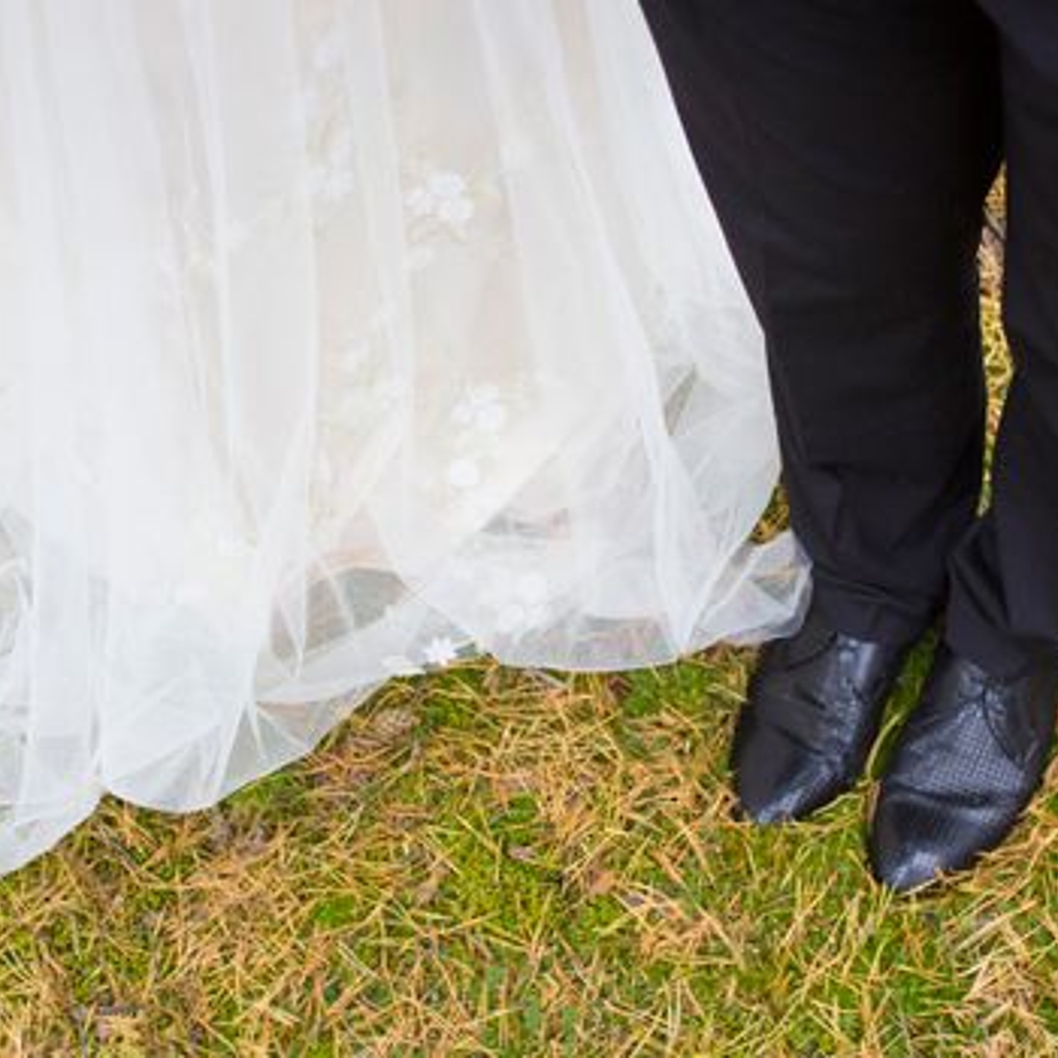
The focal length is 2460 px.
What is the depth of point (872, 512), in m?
1.578
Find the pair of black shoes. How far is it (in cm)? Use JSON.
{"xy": [929, 760], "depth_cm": 166.6}
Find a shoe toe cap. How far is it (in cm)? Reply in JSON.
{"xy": [920, 838], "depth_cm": 166.9}
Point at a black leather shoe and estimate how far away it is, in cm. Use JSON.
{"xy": [962, 769], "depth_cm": 166.1}
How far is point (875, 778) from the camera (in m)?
1.716
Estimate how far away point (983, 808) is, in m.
1.666
